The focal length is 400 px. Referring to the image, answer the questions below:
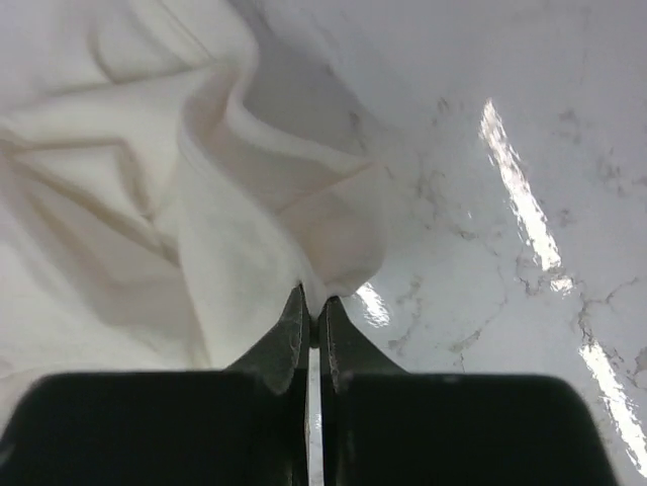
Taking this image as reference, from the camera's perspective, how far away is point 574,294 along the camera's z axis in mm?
150

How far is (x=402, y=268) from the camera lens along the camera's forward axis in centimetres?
16.4

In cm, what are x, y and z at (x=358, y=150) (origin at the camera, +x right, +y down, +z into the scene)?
(1.4, -3.5, 14.9)

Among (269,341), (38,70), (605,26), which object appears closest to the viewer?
(269,341)

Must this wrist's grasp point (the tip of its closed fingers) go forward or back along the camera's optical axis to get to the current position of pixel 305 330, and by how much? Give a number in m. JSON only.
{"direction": "back", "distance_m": 0.045}

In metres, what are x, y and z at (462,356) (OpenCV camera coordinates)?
(0.062, 0.050, 0.174)

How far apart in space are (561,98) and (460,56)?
35mm

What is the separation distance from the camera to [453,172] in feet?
0.471

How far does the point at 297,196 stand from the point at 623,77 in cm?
11.6

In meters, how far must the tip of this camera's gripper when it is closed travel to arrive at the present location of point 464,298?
0.062

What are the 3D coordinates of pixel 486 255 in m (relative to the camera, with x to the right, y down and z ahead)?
(0.064, 0.005, 0.153)

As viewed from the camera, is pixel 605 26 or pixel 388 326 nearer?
pixel 605 26

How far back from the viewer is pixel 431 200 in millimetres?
149

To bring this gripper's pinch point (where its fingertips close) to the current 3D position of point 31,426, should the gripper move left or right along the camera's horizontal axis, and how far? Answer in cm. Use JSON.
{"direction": "left", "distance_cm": 2.1}

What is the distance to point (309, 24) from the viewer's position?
0.136 meters

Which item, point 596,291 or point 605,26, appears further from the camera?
point 596,291

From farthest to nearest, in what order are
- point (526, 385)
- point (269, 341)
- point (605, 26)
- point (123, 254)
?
point (123, 254), point (605, 26), point (269, 341), point (526, 385)

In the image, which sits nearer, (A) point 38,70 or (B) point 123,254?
(A) point 38,70

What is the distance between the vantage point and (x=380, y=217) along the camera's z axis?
15.7 cm

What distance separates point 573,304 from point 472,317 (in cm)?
3.8

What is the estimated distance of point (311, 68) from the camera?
14.1 cm

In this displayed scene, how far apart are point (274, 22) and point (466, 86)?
2.77 inches

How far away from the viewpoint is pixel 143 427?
0.031 metres

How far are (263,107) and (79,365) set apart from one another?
202 millimetres

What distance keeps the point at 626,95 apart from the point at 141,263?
21.4 cm

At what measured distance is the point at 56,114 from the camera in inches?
6.82

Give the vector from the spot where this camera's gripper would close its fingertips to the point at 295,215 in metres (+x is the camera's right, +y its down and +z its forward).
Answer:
(-0.009, -0.033, 0.017)
